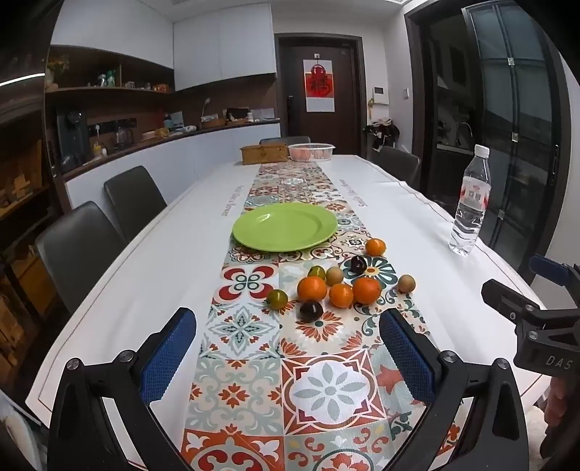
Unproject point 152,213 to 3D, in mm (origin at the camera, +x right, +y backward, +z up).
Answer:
(-750, -1069, 181)

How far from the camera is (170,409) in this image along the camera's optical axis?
0.16 m

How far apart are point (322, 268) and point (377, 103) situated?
8.213ft

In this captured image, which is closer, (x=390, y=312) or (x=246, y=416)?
(x=390, y=312)

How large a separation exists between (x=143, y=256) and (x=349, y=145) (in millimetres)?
2578

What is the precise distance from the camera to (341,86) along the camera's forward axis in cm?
203.5

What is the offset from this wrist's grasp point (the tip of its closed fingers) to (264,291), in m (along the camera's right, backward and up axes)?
(-0.033, -0.191, -0.031)

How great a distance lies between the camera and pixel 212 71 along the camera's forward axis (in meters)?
1.52

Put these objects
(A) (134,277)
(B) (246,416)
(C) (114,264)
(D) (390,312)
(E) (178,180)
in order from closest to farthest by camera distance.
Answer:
(D) (390,312) < (B) (246,416) < (A) (134,277) < (C) (114,264) < (E) (178,180)

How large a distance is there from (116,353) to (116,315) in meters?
0.09

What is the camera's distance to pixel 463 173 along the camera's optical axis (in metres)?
1.80

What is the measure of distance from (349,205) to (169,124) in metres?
2.36

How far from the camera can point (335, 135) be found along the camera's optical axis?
7.721 ft

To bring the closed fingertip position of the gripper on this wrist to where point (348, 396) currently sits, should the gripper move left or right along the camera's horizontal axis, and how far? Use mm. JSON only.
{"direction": "right", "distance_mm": 61}

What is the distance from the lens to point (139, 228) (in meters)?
0.96

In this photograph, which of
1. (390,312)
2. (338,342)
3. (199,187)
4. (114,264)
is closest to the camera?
(390,312)

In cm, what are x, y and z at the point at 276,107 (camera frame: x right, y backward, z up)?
(-11.0, -200.2, 144.7)

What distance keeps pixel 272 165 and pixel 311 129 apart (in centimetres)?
156.3

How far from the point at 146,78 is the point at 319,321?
2.47 meters

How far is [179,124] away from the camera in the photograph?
200.5cm

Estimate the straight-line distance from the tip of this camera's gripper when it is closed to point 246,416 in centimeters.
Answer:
14.0

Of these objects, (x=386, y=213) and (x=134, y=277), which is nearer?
(x=134, y=277)

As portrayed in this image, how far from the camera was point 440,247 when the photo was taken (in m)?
0.38

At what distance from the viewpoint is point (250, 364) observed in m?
0.22

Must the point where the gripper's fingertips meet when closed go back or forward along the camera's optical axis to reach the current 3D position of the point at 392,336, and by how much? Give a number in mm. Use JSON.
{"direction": "back", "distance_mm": 40}

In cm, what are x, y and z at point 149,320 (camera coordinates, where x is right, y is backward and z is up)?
(-20.4, -27.3, -11.0)

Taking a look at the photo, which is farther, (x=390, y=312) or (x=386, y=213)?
(x=386, y=213)
